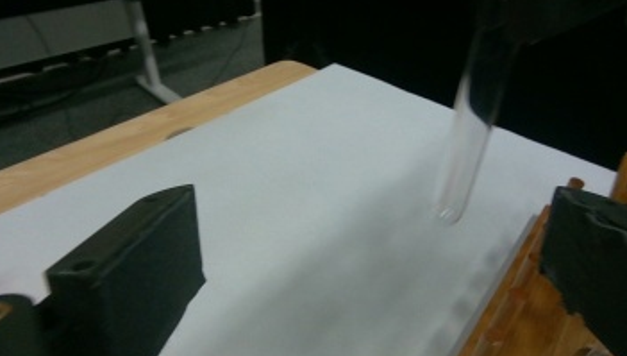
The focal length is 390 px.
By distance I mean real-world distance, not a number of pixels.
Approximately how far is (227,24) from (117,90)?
3.086 feet

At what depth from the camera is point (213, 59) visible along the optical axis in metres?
2.115

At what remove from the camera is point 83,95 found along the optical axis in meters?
1.786

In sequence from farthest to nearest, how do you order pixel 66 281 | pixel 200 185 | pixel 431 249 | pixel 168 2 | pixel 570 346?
pixel 168 2 → pixel 200 185 → pixel 431 249 → pixel 570 346 → pixel 66 281

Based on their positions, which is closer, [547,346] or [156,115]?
[547,346]

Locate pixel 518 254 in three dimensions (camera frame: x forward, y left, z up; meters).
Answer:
(0.295, -0.163, -0.061)

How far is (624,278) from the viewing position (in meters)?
0.065

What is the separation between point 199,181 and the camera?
36.8 centimetres

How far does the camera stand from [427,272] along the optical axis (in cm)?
29.1

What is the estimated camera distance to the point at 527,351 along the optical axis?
0.225 m

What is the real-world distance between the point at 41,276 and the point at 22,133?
1.589m

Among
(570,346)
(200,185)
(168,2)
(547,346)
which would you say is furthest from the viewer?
(168,2)

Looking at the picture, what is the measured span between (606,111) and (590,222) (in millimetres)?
732

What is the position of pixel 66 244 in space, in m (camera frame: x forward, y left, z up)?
(0.308, 0.190, -0.051)

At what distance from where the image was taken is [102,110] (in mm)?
1698

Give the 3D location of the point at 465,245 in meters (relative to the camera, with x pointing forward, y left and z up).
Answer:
(0.313, -0.126, -0.056)

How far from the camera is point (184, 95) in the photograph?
1.800 meters

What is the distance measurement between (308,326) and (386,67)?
0.993m

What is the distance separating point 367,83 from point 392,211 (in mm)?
251

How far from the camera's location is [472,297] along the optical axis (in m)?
0.274

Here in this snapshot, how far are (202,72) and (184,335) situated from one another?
1.906 metres

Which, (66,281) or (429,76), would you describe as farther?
(429,76)
